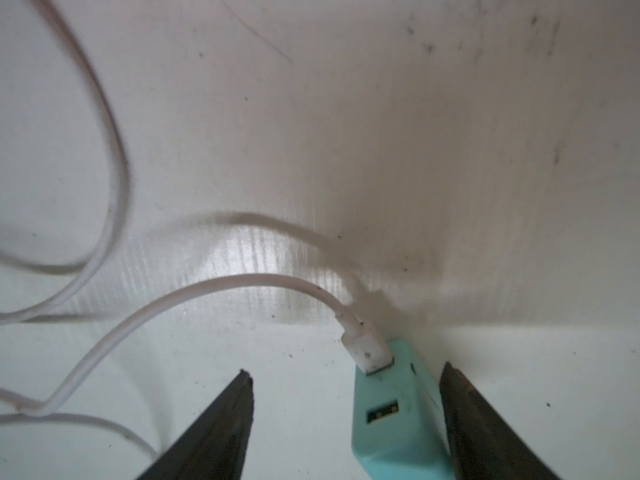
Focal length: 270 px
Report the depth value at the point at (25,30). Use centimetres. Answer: roughly 8.8 cm
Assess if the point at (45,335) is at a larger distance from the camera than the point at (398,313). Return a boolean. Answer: true
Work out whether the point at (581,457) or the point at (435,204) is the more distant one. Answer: the point at (581,457)
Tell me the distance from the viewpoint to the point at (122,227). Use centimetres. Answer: roughly 11.0 cm
